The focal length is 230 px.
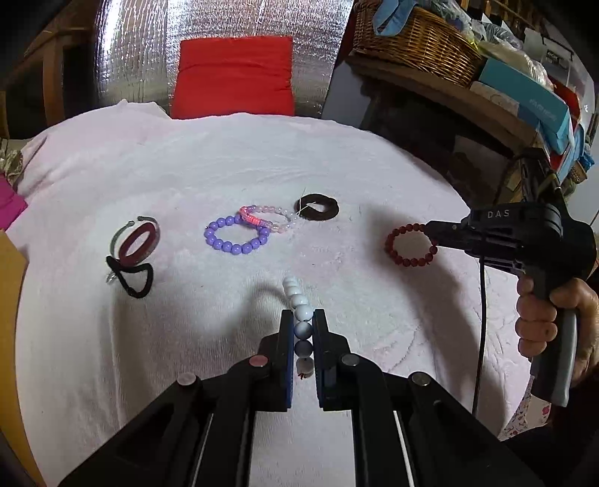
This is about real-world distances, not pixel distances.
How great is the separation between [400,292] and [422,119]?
0.916 metres

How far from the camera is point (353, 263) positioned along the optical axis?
0.225m

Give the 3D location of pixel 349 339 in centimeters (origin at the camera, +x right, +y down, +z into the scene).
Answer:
(4.0, 6.6, 17.1)

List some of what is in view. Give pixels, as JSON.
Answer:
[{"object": "flat black ring", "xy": [316, 206]}, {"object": "open ring", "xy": [411, 245]}, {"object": "purple bead bracelet", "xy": [237, 236]}, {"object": "maroon bangle", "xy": [137, 242]}, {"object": "white bead bracelet", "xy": [298, 304]}, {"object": "clear pink bracelet", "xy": [270, 217]}]

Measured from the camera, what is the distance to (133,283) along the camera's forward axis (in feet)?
0.543

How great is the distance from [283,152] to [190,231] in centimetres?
23.0

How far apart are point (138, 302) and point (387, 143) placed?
2.111 feet

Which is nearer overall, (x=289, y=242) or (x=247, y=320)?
(x=247, y=320)

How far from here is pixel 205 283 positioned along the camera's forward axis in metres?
0.180

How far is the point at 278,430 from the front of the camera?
4.71 inches

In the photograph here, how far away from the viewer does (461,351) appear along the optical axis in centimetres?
17.7

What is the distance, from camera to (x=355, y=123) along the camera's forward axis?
969mm

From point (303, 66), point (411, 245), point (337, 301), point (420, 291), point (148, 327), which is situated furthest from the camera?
point (303, 66)

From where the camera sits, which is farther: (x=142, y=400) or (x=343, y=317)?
(x=343, y=317)

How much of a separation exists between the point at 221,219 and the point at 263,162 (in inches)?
5.84

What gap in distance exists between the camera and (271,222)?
232 millimetres

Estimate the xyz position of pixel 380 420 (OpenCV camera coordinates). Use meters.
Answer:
(0.022, 0.043, 0.046)

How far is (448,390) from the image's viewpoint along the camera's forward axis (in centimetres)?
14.9
